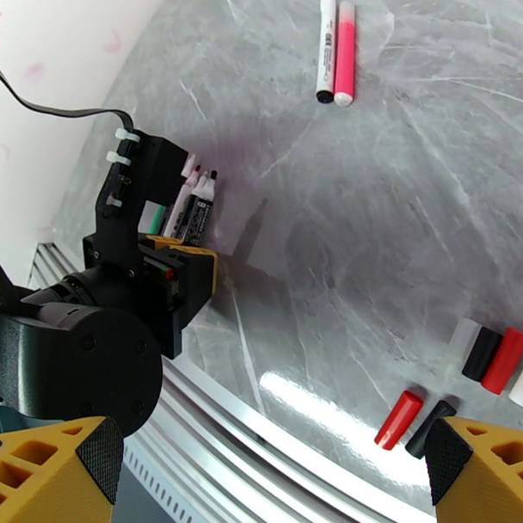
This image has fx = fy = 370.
(1) Which direction, left or right, would the white pen at 328,68 travel in this view if relocated to the gripper's other side?
(A) right
(B) left
Solution: (B)
(2) Would the claim 'the red cap at 409,403 sits to the left of the white pen at 328,68 from the camera's view' be accurate?
(A) yes
(B) no
Solution: (B)
(3) Relative to the pink pen at 344,83, is the camera's pointing error a rightward one?
(A) yes
(B) no
Solution: (B)
(4) With a gradient filter shading the lower part of the frame, which of the red cap at 409,403 or the pink pen at 344,83 receives heavier shading?
(A) the red cap
(B) the pink pen
Solution: (A)
(5) Which way, left or right, should you tell someone standing behind the camera and facing the same way to turn so the pink pen at 344,83 is straight ahead?
(A) left
(B) right
Solution: (B)
